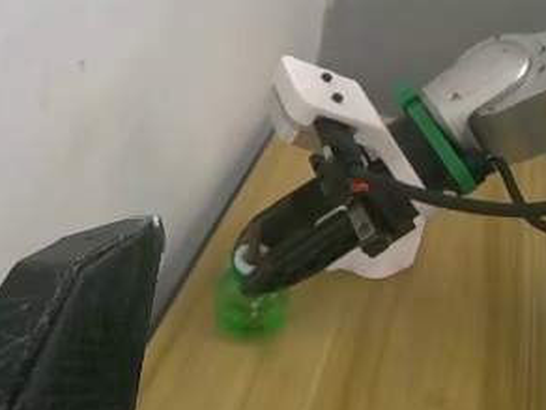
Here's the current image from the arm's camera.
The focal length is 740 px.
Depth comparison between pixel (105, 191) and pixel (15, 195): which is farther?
pixel (105, 191)

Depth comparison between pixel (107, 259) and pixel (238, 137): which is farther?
pixel (238, 137)

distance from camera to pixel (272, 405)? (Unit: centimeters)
38.3

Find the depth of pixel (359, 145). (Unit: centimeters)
35.3

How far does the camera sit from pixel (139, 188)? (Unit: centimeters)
37.3

